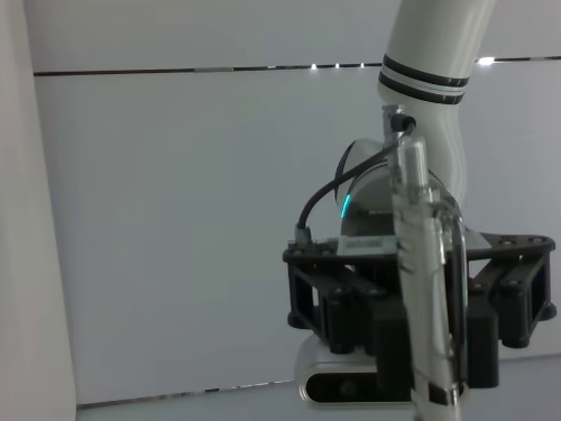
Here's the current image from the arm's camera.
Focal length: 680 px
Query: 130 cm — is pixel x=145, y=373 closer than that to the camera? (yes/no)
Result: yes
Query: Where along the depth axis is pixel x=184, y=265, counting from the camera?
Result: It's about 85.2 cm away.
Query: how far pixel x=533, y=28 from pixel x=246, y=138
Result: Around 38.1 cm.
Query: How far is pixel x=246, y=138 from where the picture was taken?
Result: The camera is 82.1 cm from pixel x=246, y=138.
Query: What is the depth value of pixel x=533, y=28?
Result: Close to 83.7 cm.
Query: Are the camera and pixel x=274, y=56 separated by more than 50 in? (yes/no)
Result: no
